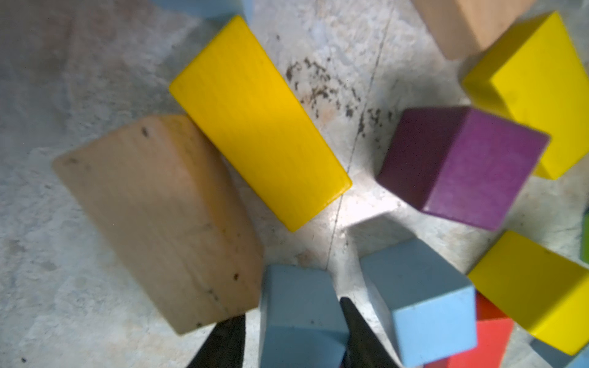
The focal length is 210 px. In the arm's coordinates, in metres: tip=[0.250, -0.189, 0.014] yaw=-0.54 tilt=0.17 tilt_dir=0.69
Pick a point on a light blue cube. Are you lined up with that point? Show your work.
Light blue cube: at (299, 296)
Where the gripper would land: (291, 304)
Offset right in the picture ~ 0.003 m
Offset up in the picture ~ 0.013 m
Picture right, in the arm's axes = (cos(yaw), sin(yaw)) = (cos(-0.54), sin(-0.54)) = (0.858, -0.514)
Picture up, in the arm's axes = (-sin(yaw), cos(yaw)) = (0.514, 0.858)
Move = offset right * picture right + offset up * picture up = 0.003 * (0.858, -0.514) + 0.013 * (0.514, 0.858) = (0.009, 0.010) m
Goal = tip + move = (0.250, -0.189) + (0.009, 0.010) = (0.259, -0.179) m
Length of the move = sqrt(0.009**2 + 0.010**2) = 0.013 m
Lined up (within 0.02 m)? 0.013 < 0.02, so yes
